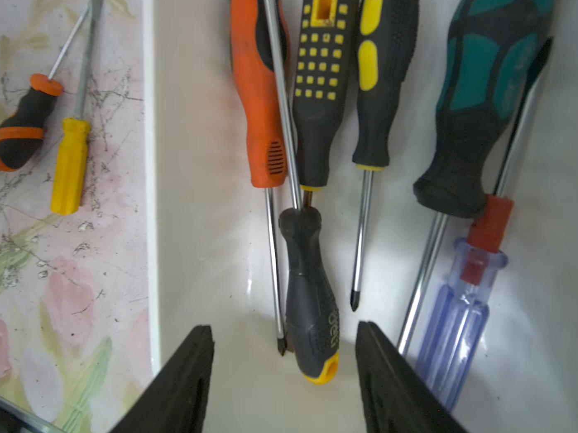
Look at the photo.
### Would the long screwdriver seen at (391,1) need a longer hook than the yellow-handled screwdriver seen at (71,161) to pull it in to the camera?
no

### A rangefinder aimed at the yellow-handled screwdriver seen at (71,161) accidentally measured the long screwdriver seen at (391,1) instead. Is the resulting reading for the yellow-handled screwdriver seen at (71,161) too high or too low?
too low

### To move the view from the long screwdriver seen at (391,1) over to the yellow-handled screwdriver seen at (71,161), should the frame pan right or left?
left

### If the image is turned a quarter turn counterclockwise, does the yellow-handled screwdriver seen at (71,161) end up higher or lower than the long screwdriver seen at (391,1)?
lower

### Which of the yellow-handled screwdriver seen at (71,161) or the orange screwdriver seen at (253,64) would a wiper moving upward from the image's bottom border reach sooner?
the yellow-handled screwdriver

